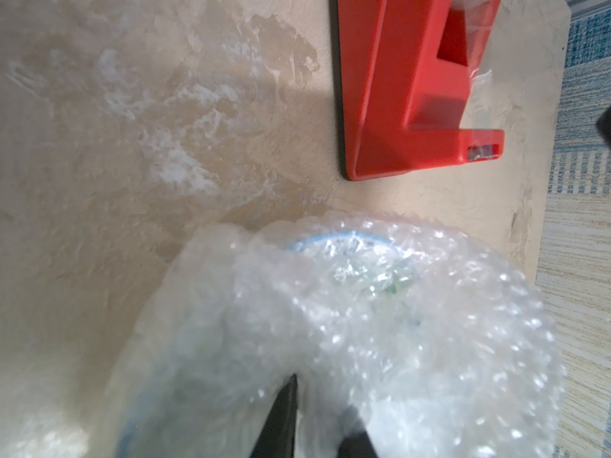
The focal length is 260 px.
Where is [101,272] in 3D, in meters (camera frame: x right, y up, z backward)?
(-0.073, -0.015, -0.097)

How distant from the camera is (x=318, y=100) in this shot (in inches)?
5.10

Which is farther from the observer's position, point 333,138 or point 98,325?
point 333,138

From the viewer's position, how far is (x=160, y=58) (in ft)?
0.307

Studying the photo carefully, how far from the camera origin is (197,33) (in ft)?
0.322

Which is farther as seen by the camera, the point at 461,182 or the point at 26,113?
the point at 461,182

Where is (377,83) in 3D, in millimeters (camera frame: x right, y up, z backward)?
(34, 64, -117)

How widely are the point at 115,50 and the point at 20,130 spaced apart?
36 mm

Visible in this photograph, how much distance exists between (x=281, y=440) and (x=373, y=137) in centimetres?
11.7

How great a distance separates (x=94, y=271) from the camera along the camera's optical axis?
0.095m

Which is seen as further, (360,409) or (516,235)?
(516,235)

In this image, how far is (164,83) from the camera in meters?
0.096

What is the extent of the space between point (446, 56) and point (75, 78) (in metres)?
0.149

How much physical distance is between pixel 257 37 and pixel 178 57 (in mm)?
34

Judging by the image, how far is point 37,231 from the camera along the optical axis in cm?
8.6

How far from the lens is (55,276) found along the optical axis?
9.0cm

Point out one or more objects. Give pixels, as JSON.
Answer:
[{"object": "bowl", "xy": [364, 270]}]

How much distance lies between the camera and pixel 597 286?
424mm
